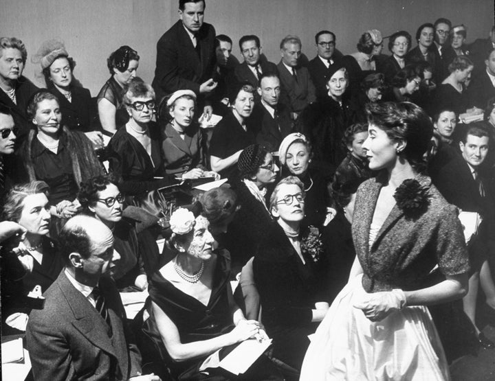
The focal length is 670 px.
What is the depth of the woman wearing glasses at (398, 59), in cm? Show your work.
Edge pixels: (403, 30), (389, 82)
Physical size ≈ 33.1 cm
Size in the image = sqrt((403 - 389)^2 + (82 - 30)^2) = 54 px
Depth = focal length * physical size / size in the image = 670 * 33.1 / 54 = 410.7 cm
